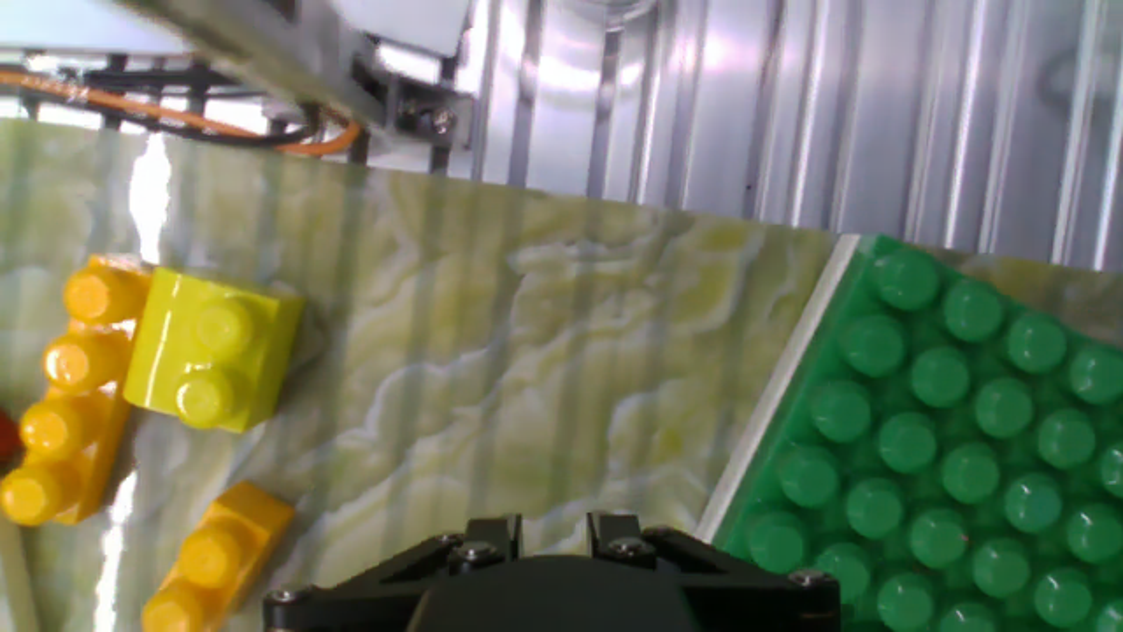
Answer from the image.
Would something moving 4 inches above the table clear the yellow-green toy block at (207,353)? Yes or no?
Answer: Yes.
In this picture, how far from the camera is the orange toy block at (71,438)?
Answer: 14.1 inches.
